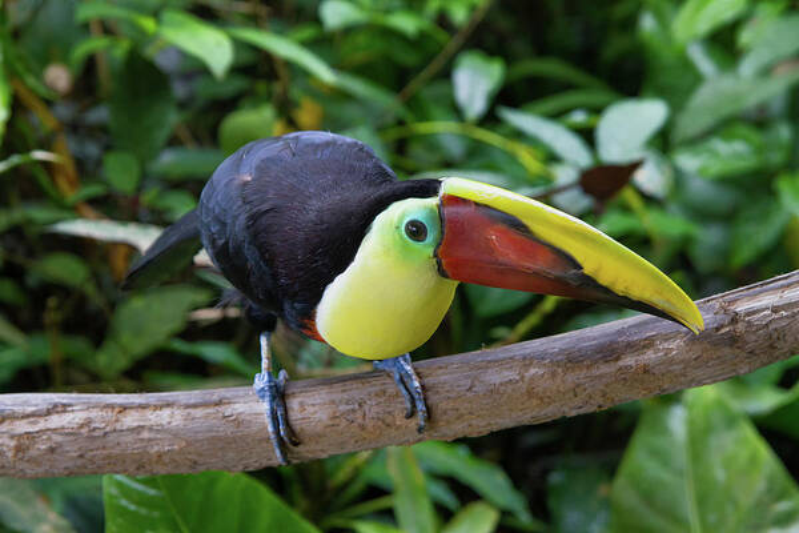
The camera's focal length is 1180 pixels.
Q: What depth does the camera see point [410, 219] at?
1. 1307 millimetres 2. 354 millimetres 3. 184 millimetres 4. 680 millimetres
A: 4.
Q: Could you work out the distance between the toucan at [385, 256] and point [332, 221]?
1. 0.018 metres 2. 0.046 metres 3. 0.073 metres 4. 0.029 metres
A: 2.
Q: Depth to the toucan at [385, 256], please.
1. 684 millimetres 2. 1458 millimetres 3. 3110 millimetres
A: 1.
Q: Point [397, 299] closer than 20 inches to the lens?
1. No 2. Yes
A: 1.
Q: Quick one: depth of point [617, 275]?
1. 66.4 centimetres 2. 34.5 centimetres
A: 1.
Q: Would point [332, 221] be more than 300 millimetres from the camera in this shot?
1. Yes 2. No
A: 1.
